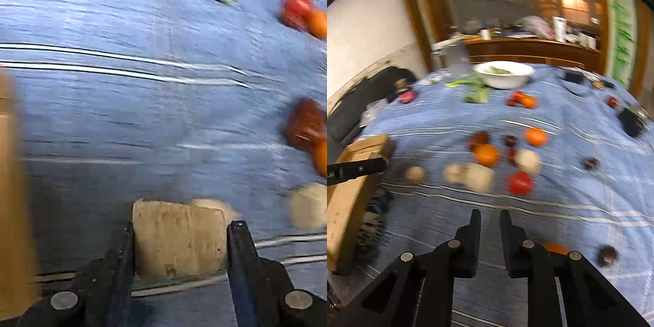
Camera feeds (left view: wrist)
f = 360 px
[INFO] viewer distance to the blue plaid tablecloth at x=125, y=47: 0.260 metres.
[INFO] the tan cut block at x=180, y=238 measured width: 0.028 metres.
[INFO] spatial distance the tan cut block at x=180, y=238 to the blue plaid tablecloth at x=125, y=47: 0.186 metres.
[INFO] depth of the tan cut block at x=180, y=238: 0.106 metres.
